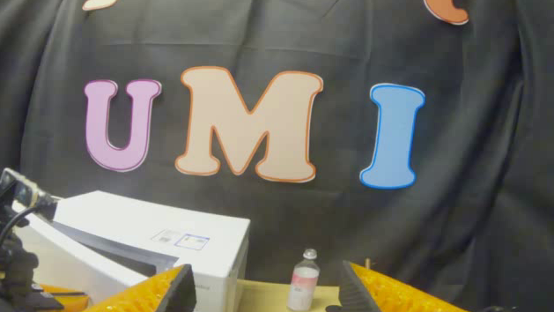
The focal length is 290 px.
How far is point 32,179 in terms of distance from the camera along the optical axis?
2.259 feet

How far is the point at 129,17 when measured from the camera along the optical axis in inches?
26.55

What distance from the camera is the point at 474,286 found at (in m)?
0.64

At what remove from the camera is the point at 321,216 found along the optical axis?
0.71 metres

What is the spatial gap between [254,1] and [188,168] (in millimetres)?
551

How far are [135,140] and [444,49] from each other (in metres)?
0.92

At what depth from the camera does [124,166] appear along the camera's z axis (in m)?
0.72

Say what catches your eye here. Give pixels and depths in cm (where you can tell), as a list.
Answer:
- small bottle [304,280]: 57.2 cm
- door [71,264]
- microwave [168,241]: 42.0 cm

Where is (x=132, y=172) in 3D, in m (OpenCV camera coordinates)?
(-0.406, 0.054, 0.720)

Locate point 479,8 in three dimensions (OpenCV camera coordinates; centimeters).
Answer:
(66.8, -53.6, 61.3)

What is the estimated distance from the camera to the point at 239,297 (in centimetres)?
55.8

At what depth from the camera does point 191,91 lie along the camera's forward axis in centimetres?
68.9

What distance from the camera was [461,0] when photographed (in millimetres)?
621

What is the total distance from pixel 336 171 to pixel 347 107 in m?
0.18

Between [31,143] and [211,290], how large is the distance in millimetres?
844
